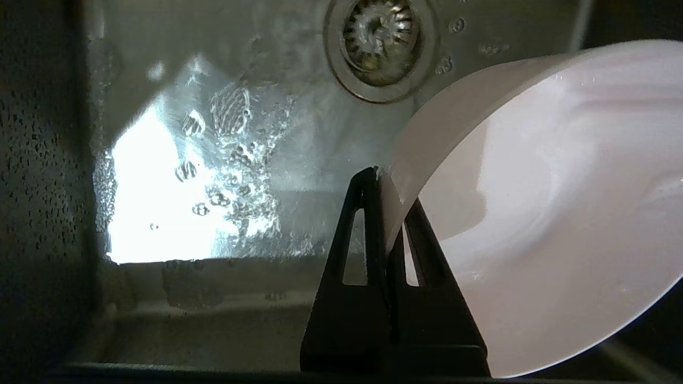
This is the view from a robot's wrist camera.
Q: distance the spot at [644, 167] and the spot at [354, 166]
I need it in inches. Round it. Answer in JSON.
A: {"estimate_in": 9}
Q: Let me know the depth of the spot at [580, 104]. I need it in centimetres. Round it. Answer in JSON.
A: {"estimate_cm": 14}
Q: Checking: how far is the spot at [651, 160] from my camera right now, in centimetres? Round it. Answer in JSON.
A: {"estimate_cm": 14}
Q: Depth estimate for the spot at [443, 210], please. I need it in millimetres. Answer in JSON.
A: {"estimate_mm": 162}
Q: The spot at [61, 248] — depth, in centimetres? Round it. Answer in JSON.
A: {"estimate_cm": 23}
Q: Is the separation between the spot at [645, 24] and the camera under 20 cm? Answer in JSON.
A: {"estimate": false}
